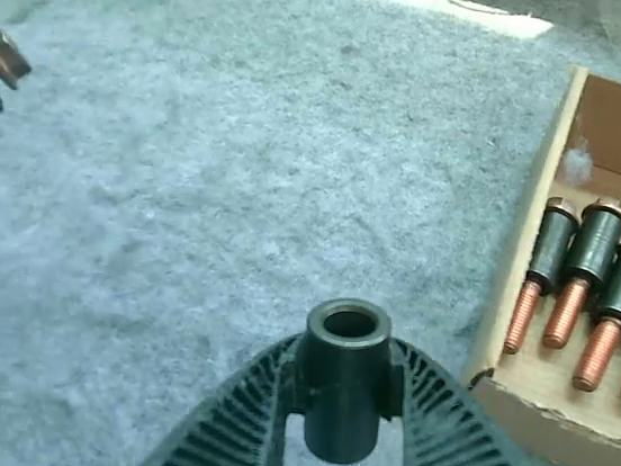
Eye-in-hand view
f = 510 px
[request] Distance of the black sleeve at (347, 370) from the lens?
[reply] 11 cm.
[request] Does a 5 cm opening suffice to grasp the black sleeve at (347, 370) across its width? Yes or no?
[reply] Yes.
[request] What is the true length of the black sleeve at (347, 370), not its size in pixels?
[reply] 4 cm.
